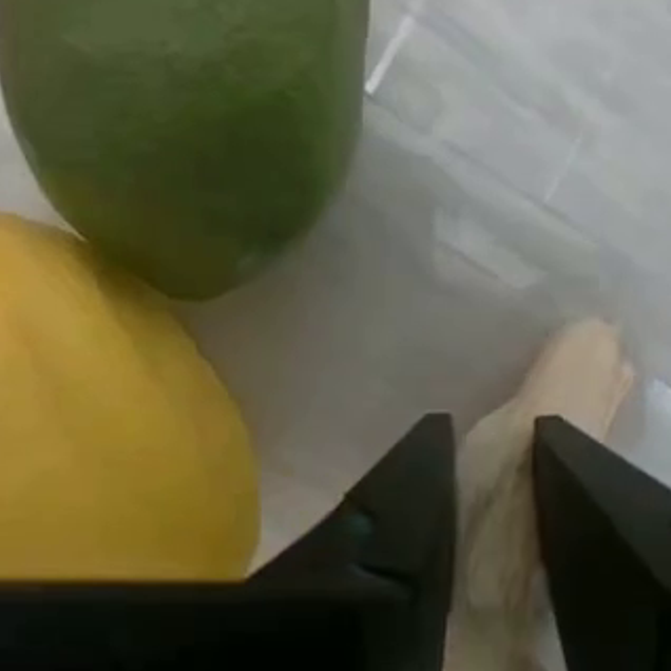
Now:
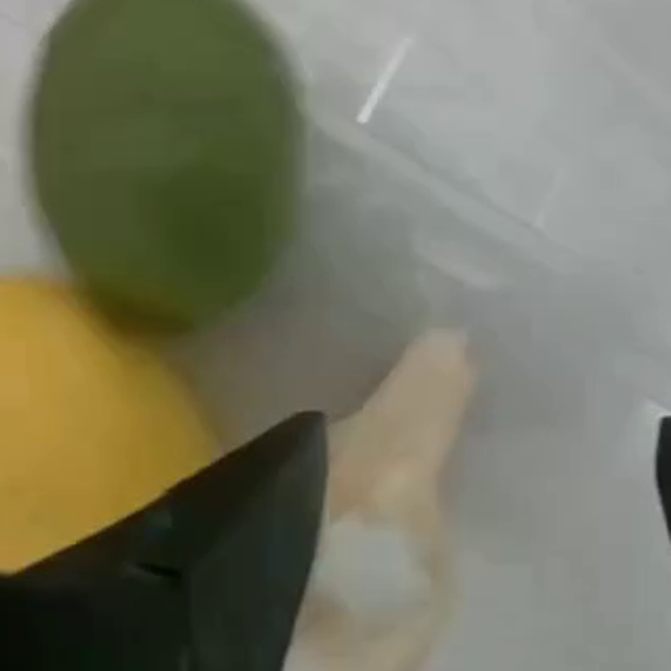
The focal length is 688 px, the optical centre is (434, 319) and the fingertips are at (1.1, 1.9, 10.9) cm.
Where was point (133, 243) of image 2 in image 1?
[146, 168]
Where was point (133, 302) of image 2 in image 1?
[141, 257]
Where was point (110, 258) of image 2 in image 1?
[112, 189]
